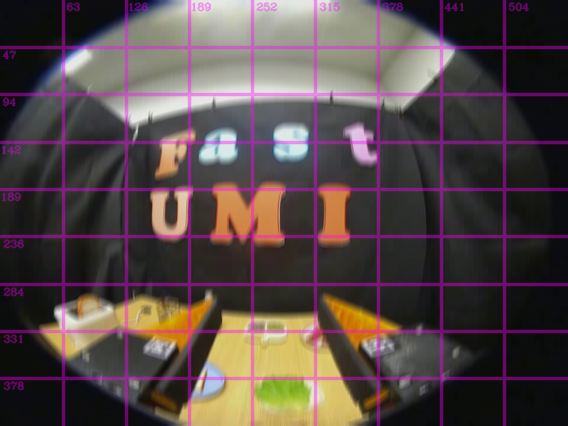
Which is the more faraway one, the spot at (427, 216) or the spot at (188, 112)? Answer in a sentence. Checking the spot at (427, 216) against the spot at (188, 112), the farther from the camera turns out to be the spot at (188, 112).
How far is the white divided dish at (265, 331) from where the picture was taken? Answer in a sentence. The depth at the white divided dish at (265, 331) is 560 millimetres.
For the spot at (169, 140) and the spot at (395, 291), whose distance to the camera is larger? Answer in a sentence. Comparing the spot at (395, 291) and the spot at (169, 140), the more distant object is the spot at (169, 140).
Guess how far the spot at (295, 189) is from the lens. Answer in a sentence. The spot at (295, 189) sits 913 millimetres from the camera.
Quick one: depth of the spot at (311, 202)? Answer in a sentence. The spot at (311, 202) lies at roughly 904 millimetres from the camera.
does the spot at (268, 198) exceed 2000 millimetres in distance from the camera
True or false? False.
